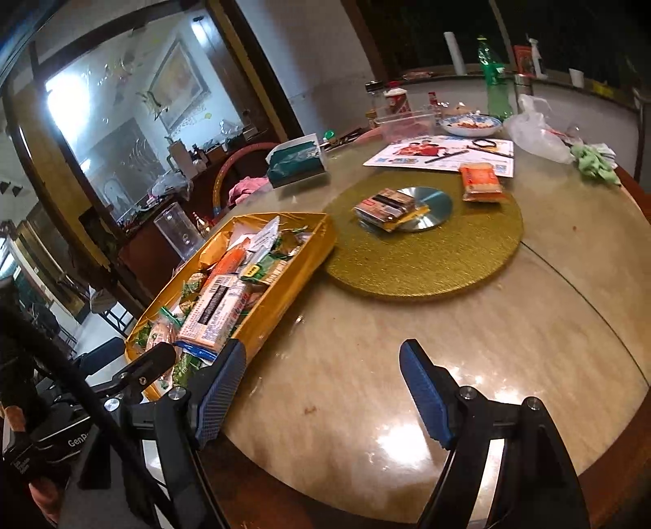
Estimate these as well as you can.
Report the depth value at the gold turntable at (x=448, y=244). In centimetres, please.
27.7 cm
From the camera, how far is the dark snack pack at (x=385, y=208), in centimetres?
32.7 cm
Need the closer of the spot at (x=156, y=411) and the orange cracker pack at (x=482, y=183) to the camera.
the spot at (x=156, y=411)
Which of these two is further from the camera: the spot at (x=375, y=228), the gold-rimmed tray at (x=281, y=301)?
the spot at (x=375, y=228)
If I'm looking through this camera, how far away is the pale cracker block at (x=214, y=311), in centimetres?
25.9 cm
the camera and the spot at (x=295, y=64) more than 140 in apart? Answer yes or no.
no
